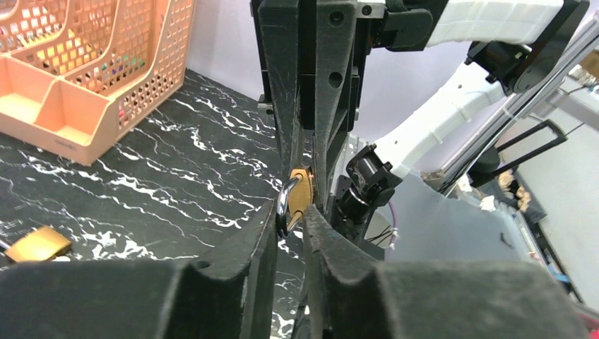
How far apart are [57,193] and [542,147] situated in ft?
6.144

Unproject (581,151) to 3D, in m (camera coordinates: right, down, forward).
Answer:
(2.350, -0.171, 2.464)

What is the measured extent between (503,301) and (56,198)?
51.2 centimetres

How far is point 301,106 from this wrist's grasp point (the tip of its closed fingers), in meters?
0.073

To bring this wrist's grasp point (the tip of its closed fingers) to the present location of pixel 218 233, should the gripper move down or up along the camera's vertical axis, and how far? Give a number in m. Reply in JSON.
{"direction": "down", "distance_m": 0.076}

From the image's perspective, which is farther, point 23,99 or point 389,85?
point 389,85

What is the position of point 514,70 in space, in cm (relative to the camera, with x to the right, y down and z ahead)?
(29.5, -13.6, 40.4)

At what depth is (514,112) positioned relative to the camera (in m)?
0.667

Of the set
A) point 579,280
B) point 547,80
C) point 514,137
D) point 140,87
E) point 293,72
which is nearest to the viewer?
point 293,72

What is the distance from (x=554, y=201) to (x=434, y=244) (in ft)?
8.544

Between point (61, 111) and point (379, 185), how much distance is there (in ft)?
1.715

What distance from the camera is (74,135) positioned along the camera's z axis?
48.8cm

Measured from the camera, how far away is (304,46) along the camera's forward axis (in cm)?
17.9

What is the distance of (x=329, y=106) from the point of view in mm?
180

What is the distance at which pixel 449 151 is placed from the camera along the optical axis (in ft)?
2.594

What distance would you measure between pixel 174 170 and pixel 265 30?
0.404m

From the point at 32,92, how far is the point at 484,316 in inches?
24.70

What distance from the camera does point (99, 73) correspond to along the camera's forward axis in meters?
0.538

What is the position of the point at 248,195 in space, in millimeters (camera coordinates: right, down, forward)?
(-81, 42, 545)

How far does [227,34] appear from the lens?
728mm

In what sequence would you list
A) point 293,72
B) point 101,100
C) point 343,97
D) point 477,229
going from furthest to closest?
point 477,229 > point 101,100 > point 343,97 > point 293,72

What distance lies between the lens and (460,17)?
30.8 cm

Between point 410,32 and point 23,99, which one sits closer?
point 410,32

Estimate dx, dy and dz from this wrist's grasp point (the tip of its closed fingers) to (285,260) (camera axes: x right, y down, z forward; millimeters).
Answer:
(-12, 121, 329)

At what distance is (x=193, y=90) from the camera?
71.0 cm

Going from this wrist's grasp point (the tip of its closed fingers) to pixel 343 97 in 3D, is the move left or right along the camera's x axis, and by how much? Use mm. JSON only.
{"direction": "right", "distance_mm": 36}

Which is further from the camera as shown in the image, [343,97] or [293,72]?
[343,97]
